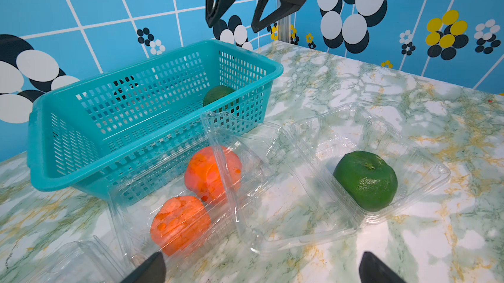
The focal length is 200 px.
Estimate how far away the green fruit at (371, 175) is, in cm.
24.2
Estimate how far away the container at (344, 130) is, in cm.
36.2
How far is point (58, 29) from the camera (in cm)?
39.4
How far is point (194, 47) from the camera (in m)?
0.46
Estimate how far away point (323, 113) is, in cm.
42.0
